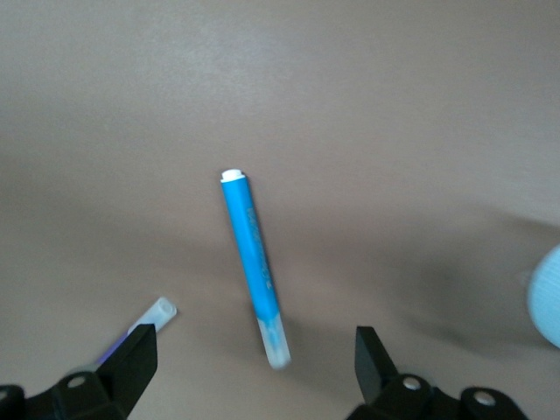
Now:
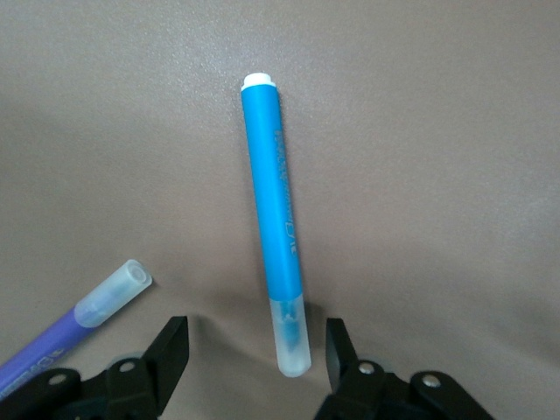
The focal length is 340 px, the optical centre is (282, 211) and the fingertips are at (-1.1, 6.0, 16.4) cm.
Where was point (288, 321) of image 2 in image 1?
[271, 332]
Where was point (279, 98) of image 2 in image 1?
[248, 183]
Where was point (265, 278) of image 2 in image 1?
[252, 305]
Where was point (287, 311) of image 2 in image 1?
[269, 325]
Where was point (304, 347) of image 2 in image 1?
[284, 349]
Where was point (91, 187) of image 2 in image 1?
[126, 251]
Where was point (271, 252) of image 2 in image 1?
[255, 289]
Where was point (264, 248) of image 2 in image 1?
[249, 285]
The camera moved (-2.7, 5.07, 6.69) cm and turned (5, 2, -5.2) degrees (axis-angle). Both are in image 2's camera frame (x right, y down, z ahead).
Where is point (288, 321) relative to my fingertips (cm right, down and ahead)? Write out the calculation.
Match in image 1: (271, 332)
Lens distortion: small
With the camera's turn undone = (271, 332) rotated by (-5, -2, 5.2) degrees = (246, 365)
Shift in y = 365 - 321 = 44 px
Pixels from centre = 365 - 211 = 154 px
Depth = (focal length * move down - pixels from centre * move ahead) / shift = (340 * 5.07 - 154 * 6.69) / 44 = (1723.8 - 1030.26) / 44 = 693.54 / 44 = 15.8 cm
Right of the camera = (x - centre x) * depth / focal length = (288 - 282) * 15.8 / 340 = 0.3 cm
Down from the camera = (y - centre y) * depth / focal length = (321 - 211) * 15.8 / 340 = 5.1 cm
From the fingertips = (right, down, depth) - fingertips = (0.3, 5.1, 15.8) - (-1.1, 6.0, 16.4) = (1.4, -0.9, -0.6) cm
Would closing now pinch that exact spot? yes
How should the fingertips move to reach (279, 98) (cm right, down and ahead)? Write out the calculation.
Match in image 1: (248, 183)
Lens distortion: small
With the camera's turn undone = (248, 183) rotated by (-5, -2, 5.2) degrees = (237, 209)
Shift in y = 209 - 98 = 111 px
Pixels from centre = 209 - 211 = -2 px
Depth = (focal length * move down - pixels from centre * move ahead) / shift = (340 * 5.07 - (-2) * 6.69) / 111 = (1723.8 - (-13.38)) / 111 = 1737.18 / 111 = 15.7 cm
Right of the camera = (x - centre x) * depth / focal length = (279 - 282) * 15.7 / 340 = -0.1 cm
Down from the camera = (y - centre y) * depth / focal length = (98 - 211) * 15.7 / 340 = -5.2 cm
From the fingertips = (right, down, depth) - fingertips = (-0.1, -5.2, 15.7) - (-1.1, 6.0, 16.4) = (1.0, -11.2, -0.7) cm
Would closing now pinch that exact spot? no
